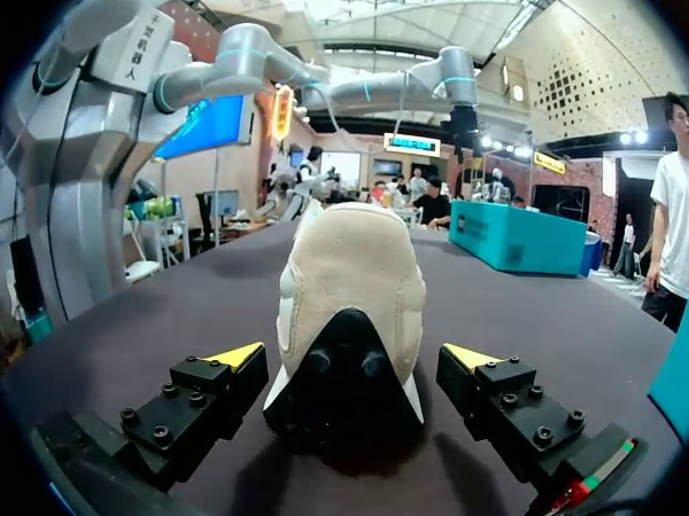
Please report the distance between the lens and the spot at (271, 436). Roughly is fine.
Answer:
0.1 m
Please report the distance between the lens and the spot at (510, 88).
a. 3.7 m
b. 1.7 m
Answer:
a.
Please report the distance between the lens and the spot at (159, 251).
a. 1.5 m
b. 1.1 m
c. 2.2 m
d. 0.8 m
Answer:
a.
Please report the distance between the lens and the spot at (153, 243).
a. 2.6 m
b. 1.6 m
Answer:
b.
Please report the distance between the lens and the spot at (240, 361). Roughly is fine.
Answer:
0.1 m
Please report the distance between the lens and the spot at (165, 164).
a. 3.7 m
b. 6.4 m
c. 2.1 m
d. 11.1 m
Answer:
c.
